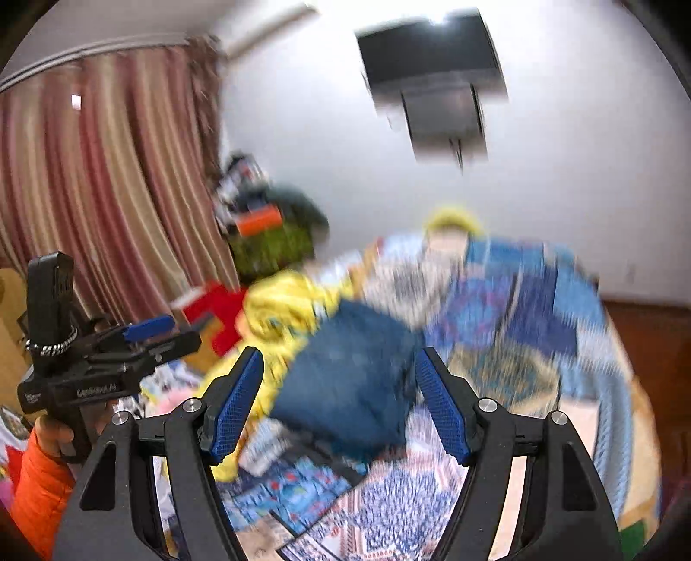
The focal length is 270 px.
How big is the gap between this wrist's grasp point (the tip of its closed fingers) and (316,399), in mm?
289

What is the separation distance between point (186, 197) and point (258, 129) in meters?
0.746

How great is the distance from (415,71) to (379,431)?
1503 millimetres

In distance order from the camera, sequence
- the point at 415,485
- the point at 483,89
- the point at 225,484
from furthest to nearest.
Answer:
1. the point at 483,89
2. the point at 225,484
3. the point at 415,485

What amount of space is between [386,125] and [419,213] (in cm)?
55.8

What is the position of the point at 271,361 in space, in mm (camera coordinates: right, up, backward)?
(-146, -170, -565)

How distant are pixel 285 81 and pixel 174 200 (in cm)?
111.0

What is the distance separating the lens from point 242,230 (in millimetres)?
1506

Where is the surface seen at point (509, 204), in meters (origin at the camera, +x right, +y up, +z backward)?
(0.932, 0.437, -1.179)

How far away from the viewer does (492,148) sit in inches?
42.50

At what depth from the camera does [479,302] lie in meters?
0.570

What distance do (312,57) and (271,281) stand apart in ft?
5.065

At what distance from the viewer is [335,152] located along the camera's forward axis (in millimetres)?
1545

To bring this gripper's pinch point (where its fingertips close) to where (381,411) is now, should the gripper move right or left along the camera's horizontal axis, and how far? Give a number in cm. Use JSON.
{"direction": "right", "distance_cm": 5.8}

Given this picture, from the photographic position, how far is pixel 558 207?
1017 mm

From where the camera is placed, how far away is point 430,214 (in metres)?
1.458

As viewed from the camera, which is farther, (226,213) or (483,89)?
(226,213)

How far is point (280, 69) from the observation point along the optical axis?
4.513 ft

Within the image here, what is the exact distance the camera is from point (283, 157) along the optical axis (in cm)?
174.5

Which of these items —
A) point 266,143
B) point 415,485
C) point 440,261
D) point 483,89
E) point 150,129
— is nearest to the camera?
point 415,485

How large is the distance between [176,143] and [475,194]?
6.315 feet

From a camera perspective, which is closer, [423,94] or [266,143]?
[423,94]

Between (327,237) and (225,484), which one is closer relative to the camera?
(225,484)

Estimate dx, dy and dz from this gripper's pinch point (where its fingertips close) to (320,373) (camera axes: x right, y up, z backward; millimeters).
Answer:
(-29, -108, -293)

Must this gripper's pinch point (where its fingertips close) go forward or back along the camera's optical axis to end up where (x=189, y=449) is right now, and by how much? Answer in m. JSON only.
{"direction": "back", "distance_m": 0.072}

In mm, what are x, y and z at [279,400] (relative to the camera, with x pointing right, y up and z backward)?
(-95, -188, -402)

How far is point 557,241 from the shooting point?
3.617ft
